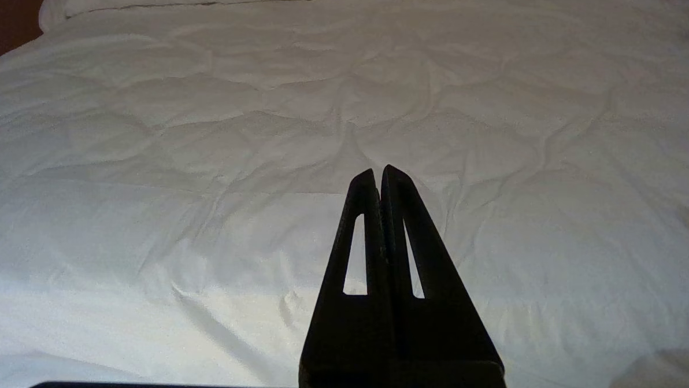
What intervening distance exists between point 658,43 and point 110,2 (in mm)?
1334

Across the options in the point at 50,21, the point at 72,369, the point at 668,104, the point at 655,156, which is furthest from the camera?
the point at 50,21

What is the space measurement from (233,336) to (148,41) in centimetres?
75.1

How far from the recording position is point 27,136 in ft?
1.953

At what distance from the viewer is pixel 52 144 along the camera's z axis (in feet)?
1.896

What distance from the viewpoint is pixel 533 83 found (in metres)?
0.682

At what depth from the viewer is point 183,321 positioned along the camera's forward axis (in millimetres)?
420

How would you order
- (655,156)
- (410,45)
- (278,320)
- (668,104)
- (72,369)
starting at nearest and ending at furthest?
(278,320)
(72,369)
(655,156)
(668,104)
(410,45)

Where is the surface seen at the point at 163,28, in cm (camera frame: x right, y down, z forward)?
(-44.1, -40.3, 91.4)

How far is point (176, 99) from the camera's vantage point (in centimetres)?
67.5

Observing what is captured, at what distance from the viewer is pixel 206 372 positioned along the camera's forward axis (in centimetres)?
42.8

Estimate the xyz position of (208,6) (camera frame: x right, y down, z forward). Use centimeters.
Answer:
(-37.2, -51.4, 102.6)

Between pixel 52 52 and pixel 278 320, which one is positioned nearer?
pixel 278 320

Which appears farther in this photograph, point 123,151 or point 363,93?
point 363,93

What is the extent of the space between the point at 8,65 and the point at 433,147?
889 mm

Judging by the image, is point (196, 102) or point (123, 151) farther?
point (196, 102)

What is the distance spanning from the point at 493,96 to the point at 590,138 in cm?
16.8

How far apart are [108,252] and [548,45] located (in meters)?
0.885

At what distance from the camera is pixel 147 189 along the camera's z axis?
0.501 metres

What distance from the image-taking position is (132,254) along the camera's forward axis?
439mm

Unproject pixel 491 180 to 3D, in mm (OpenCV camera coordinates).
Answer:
(195, -17, 495)

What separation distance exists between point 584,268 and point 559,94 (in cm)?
37.0

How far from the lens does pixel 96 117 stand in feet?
2.084
